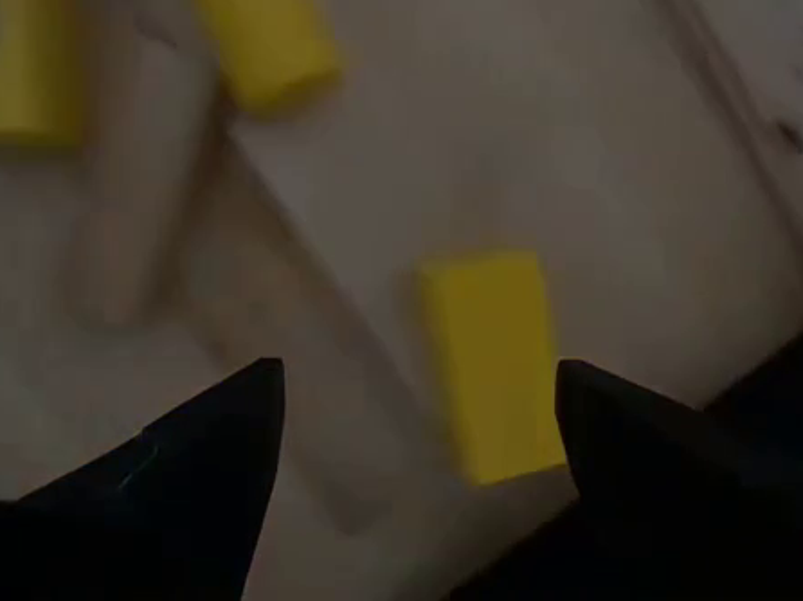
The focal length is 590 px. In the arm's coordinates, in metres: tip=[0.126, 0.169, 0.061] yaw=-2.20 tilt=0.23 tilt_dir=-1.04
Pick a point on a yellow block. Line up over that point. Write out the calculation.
Yellow block: pixel (490, 362)
Spot straight below the gripper: (380, 305)
Gap right in the picture: about 0.025 m
Gap up in the picture: about -0.009 m
Picture right, in the arm's axes = (cos(yaw), sin(yaw)) = (cos(-2.20), sin(-2.20)) = (-0.589, -0.808)
Picture up, in the arm's axes = (-sin(yaw), cos(yaw)) = (0.808, -0.589)
Move = gap right * picture right + gap up * picture up = 0.025 * (-0.589, -0.808) + (-0.009) * (0.808, -0.589) = (-0.022, -0.015) m
Goal = tip + move = (0.126, 0.169) + (-0.022, -0.015) = (0.104, 0.154) m
Length of the move = sqrt((-0.022)^2 + (-0.015)^2) = 0.027 m
Lined up already (within 0.02 m)? 0.027 >= 0.02, so no
